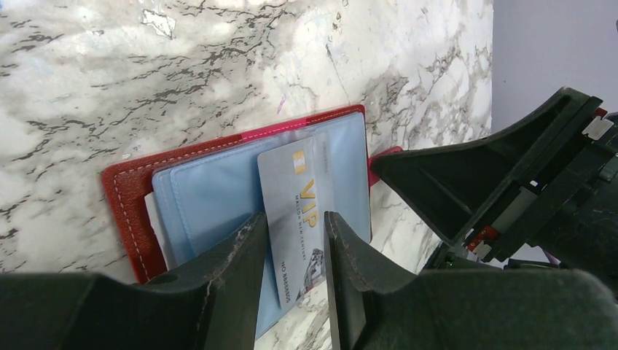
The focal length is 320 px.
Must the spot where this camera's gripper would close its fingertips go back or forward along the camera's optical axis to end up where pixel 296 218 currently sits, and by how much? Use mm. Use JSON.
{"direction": "forward", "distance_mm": 19}

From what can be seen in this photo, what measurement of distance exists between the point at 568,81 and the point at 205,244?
56.1 cm

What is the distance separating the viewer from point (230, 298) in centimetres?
7.5

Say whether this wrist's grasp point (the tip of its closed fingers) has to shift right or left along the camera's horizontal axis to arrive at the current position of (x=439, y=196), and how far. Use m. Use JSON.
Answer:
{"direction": "right", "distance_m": 0.088}

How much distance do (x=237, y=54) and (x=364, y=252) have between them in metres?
0.102

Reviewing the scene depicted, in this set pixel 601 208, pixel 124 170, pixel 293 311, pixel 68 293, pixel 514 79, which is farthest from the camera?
pixel 514 79

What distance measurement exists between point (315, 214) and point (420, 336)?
14.7cm

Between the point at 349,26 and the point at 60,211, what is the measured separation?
179mm

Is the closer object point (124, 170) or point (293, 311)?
point (124, 170)

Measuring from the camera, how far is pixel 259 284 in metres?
0.119

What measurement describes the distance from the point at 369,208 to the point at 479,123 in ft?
1.025

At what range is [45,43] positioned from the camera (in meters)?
0.091

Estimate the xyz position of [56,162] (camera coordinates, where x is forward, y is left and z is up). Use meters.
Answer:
(0.096, 0.078, 0.005)

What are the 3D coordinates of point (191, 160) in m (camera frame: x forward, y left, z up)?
(0.125, 0.048, 0.007)

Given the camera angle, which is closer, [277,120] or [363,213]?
[277,120]

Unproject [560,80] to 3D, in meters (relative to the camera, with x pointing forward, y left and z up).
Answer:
(0.466, -0.370, 0.146)

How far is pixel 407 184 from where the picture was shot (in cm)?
21.2

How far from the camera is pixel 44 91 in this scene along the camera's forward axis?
3.61 inches

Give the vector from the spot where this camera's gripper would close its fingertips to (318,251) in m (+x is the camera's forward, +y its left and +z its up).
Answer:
(0.038, -0.011, -0.024)

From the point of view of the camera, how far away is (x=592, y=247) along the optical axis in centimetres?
15.2

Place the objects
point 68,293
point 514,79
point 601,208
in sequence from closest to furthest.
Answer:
point 68,293 < point 601,208 < point 514,79

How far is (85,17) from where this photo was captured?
0.097 meters

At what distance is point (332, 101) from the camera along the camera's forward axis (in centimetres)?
19.5

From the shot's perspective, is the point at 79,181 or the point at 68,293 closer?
the point at 68,293

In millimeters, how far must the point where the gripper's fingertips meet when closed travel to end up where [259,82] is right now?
67

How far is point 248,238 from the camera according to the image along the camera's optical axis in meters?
0.105
